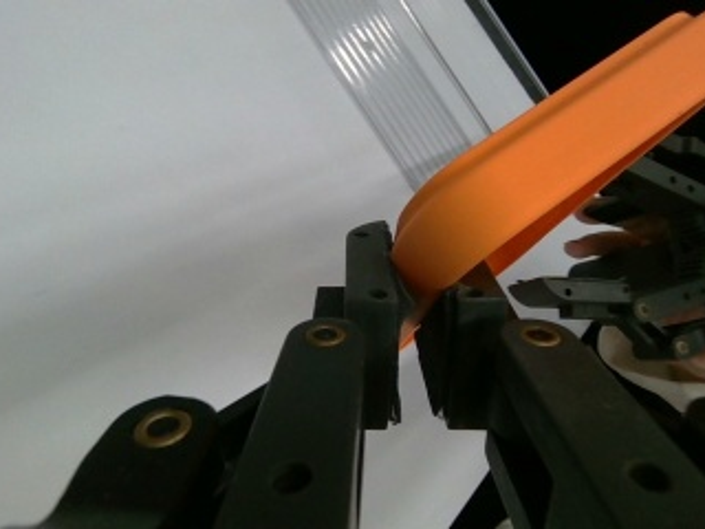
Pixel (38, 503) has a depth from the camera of 6.7 in.
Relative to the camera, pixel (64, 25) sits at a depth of 9.6 in.
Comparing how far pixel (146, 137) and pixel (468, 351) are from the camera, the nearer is pixel (468, 351).
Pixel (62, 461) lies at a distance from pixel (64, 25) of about 8.1 in.
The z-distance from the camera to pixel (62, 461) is 7.0 in.
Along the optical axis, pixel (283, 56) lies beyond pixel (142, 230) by 3.7 in.
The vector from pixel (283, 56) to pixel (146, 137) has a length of 4.7 in.
